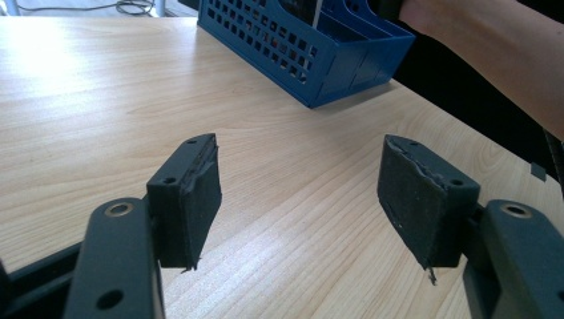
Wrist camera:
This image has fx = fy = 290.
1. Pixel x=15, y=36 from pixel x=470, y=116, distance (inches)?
about 27.2 in
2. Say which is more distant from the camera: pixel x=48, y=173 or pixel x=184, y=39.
pixel x=184, y=39
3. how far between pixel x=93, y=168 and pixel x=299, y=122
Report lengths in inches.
about 8.5 in
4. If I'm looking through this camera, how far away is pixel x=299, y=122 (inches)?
about 13.6 in
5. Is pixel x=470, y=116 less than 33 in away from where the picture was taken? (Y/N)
Y
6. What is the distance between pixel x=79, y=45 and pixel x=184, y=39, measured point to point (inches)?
about 5.3 in
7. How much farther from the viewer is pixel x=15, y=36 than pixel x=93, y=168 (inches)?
about 3.5 in
